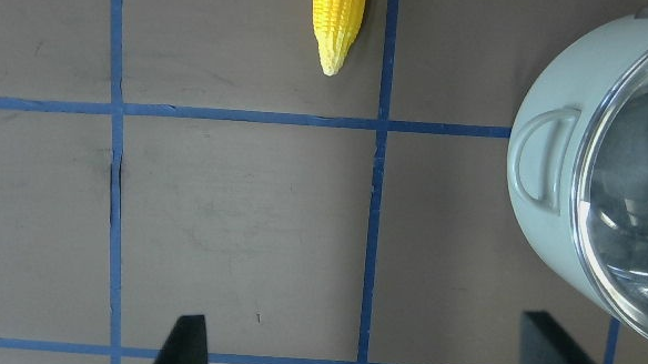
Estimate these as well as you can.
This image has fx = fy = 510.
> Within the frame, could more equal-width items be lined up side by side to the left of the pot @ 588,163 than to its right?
yes
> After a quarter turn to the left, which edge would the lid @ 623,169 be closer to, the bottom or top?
top
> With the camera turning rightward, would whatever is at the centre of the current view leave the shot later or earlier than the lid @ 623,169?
earlier
